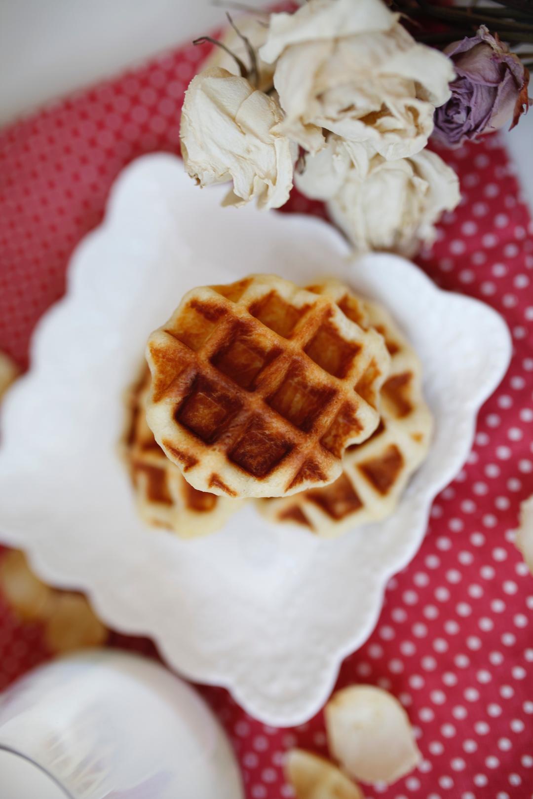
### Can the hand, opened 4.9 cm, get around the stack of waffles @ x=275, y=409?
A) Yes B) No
B

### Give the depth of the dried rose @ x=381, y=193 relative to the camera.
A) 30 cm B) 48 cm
A

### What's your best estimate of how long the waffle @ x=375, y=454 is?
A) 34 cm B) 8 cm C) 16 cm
B

